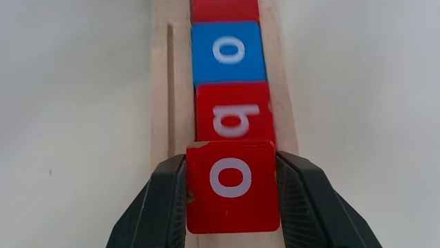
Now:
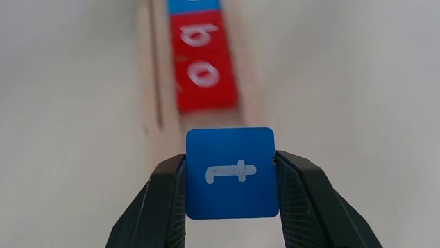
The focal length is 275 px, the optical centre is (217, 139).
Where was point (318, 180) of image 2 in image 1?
on the gripper
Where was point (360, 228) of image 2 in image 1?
on the gripper
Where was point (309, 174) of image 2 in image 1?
on the gripper
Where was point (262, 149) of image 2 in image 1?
moved
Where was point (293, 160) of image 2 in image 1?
on the gripper
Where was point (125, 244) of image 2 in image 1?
on the gripper
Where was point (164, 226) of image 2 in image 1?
on the gripper
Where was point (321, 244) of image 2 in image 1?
on the gripper
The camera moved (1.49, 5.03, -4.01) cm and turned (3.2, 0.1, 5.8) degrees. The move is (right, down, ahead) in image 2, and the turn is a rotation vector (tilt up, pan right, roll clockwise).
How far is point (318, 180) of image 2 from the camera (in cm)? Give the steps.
Match in image 1: it moves with the camera, so can't triangulate
Depth: about 7.2 cm
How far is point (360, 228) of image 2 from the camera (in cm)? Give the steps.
Match in image 1: it moves with the camera, so can't triangulate
Depth: about 6.3 cm
